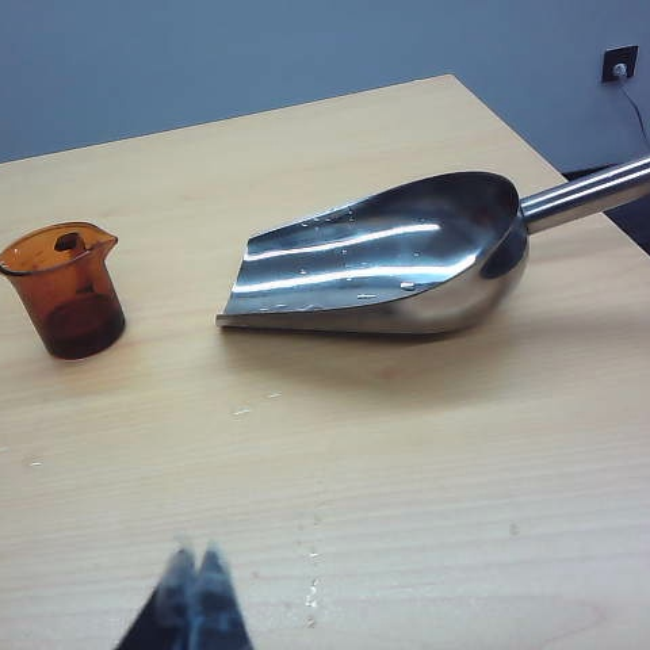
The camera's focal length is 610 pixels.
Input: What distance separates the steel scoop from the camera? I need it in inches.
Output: About 13.2 inches from the camera.
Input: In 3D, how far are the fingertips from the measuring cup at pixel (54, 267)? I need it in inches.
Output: It measures 10.1 inches.
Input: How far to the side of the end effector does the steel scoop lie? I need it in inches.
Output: About 3.7 inches right.
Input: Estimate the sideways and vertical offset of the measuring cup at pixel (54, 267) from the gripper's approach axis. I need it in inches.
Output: Move 4.0 inches left and 2.5 inches down.
